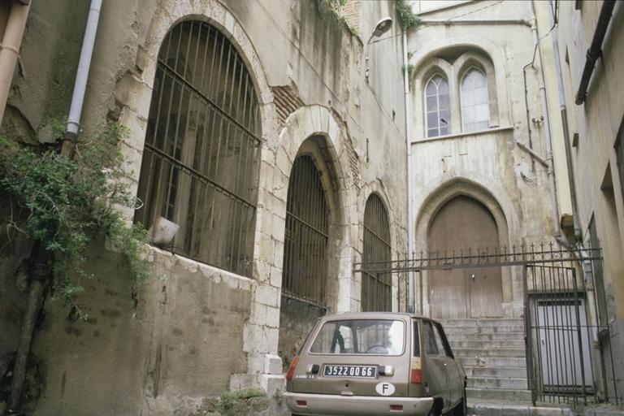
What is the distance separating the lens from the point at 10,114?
13.2ft

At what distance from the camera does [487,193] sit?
14672mm

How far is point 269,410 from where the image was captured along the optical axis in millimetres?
6688

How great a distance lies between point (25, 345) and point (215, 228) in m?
3.09

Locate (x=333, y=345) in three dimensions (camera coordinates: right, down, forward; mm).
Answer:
(213, 1361, 5320)

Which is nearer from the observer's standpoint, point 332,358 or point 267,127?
point 332,358

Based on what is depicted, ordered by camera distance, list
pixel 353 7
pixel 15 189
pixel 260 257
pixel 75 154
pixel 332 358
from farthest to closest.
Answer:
pixel 353 7 > pixel 260 257 > pixel 332 358 > pixel 75 154 > pixel 15 189

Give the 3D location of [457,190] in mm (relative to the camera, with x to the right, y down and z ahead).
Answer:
(4059, -489, 15070)

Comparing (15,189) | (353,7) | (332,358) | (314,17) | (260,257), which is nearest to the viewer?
(15,189)

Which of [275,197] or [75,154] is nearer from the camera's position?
[75,154]

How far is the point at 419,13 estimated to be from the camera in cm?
1659

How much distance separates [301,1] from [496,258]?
28.2ft

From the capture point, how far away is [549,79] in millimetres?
14188

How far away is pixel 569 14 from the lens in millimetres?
9406

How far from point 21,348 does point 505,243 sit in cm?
1256

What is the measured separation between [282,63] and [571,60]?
534cm

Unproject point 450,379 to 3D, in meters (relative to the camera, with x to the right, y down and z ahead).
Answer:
(1.48, 1.82, 5.74)

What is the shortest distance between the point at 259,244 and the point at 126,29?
3.17 m

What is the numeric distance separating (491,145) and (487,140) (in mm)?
198

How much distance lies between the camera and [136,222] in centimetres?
550

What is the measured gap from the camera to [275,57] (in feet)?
26.8

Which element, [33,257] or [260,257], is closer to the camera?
[33,257]

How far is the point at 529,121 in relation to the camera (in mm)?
14359
